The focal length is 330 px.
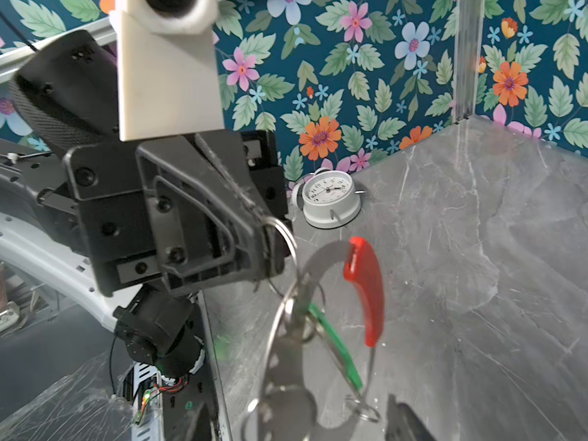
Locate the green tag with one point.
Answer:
[337, 350]

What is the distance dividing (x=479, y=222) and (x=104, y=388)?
2.100 feet

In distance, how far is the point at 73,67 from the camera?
0.634 ft

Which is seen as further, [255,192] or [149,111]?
[149,111]

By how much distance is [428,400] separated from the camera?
0.373m

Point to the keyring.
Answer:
(293,421)

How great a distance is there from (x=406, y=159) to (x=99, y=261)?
69.1cm

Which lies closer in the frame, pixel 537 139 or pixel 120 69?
pixel 120 69

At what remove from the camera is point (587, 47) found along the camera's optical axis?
555 mm

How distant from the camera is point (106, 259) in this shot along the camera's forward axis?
15.1 centimetres

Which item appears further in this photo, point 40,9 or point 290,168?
point 290,168

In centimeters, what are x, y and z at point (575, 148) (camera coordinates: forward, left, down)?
(62.9, -53.8, -12.7)

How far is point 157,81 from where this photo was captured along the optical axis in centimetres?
14.8

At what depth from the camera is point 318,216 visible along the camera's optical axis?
0.633 metres

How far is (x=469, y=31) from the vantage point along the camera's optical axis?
74.0cm

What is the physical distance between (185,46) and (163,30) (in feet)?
0.042

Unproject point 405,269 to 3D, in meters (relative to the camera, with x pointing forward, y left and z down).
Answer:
(0.517, -0.177, 0.073)

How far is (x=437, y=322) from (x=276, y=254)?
41.1cm

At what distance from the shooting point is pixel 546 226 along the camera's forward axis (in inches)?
19.88
